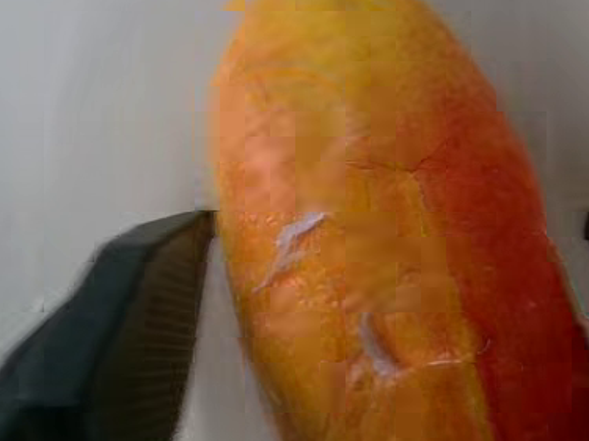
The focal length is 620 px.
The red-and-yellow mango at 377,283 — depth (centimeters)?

7.1

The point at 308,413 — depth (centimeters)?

7.1

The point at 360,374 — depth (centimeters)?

6.7

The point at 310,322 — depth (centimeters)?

7.3

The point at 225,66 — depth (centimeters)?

9.3

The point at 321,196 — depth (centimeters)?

7.6

